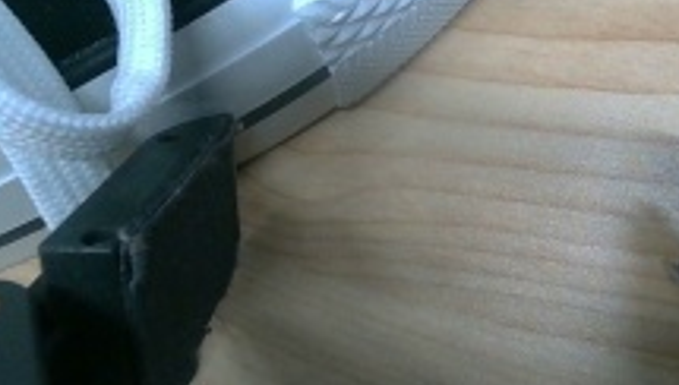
Can you tell how much farther the camera is from the point at (311, 165) than from the point at (83, 80)?
A. 2.8 centimeters
B. 1.6 centimeters
Answer:
A
Which is further into the scene, the point at (434, 33) or the point at (108, 99)?
A. the point at (108, 99)
B. the point at (434, 33)
Answer:
B
Which of the point at (222, 282) and the point at (424, 279) is at the front, depth-wise?
A. the point at (424, 279)
B. the point at (222, 282)
Answer:
B
What distance separates the point at (513, 326) from the camera?
A. 5.5 centimeters
B. 10.3 centimeters
Answer:
B
What distance separates the point at (424, 279) from the point at (513, 326)?
Answer:
1.5 centimeters
